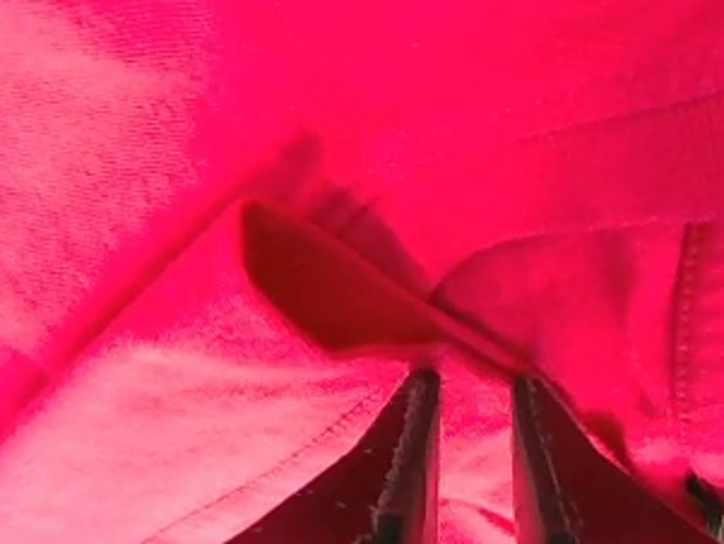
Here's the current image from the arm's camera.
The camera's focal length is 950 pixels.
(1) how far apart the spot at pixel <641, 145> and the spot at pixel <181, 116>
Report lengths in centimeters.
Solution: 6.0 centimeters
(2) Can you measure the spot at pixel <506, 78> to the spot at pixel <90, 179> in centimeters?
Solution: 6.3 centimeters
(3) How far from the camera would you say the spot at pixel <506, 78> is in centimeters?
Solution: 11.1 centimeters
